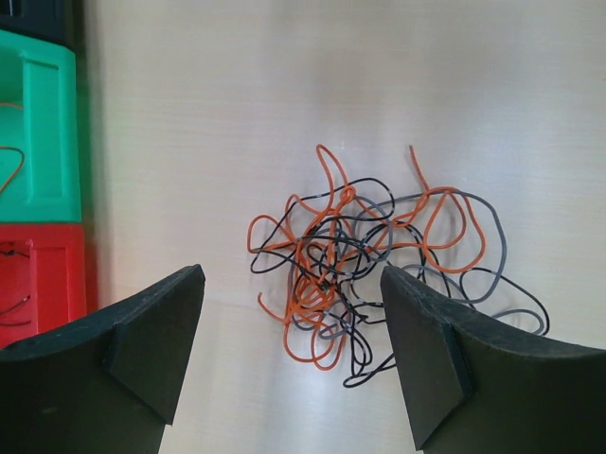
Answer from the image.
- the red bin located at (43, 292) left or right of hand: left
- depth to the red bin: 22.1cm
